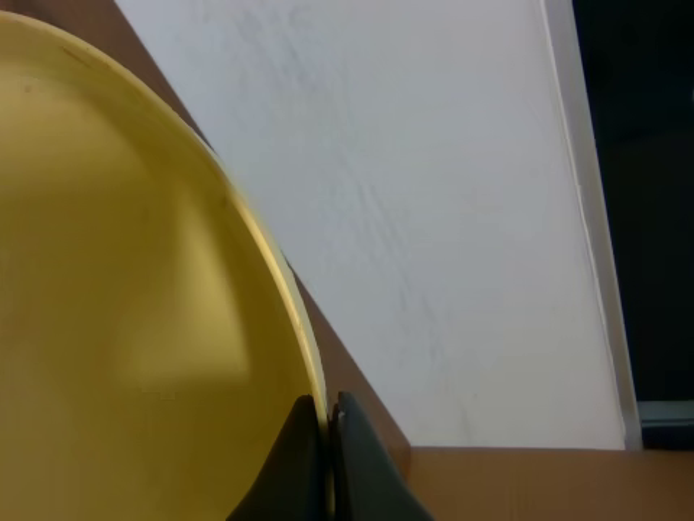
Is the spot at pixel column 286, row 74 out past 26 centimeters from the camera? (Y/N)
Y.
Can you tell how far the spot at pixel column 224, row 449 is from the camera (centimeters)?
Depth: 10 centimeters.
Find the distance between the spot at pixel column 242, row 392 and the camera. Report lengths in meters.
I'd say 0.10 meters.
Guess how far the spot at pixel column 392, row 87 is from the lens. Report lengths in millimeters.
I'd estimate 436 millimeters.
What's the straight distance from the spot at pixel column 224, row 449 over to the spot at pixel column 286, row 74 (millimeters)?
Approximately 408 millimeters.
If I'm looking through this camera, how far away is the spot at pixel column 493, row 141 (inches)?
Its depth is about 18 inches.
